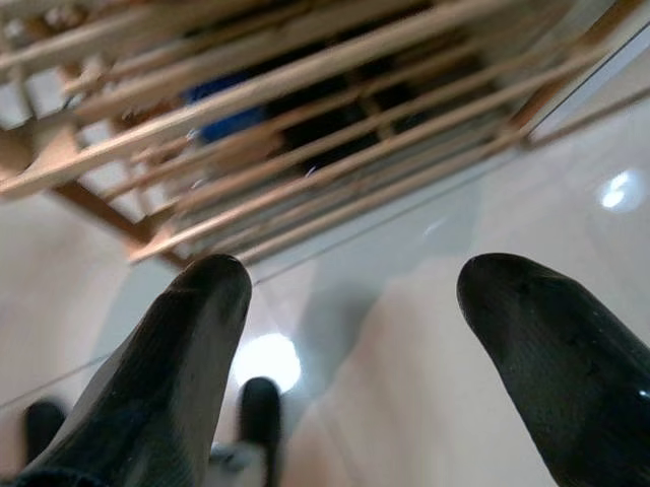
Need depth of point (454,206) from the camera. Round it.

Roughly 0.70 m

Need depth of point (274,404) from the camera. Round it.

Roughly 0.61 m

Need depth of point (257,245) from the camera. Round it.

Roughly 0.66 m

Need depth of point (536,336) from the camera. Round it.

Roughly 0.07 m

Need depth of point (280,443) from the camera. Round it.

Roughly 0.60 m

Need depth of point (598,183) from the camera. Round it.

Roughly 0.70 m

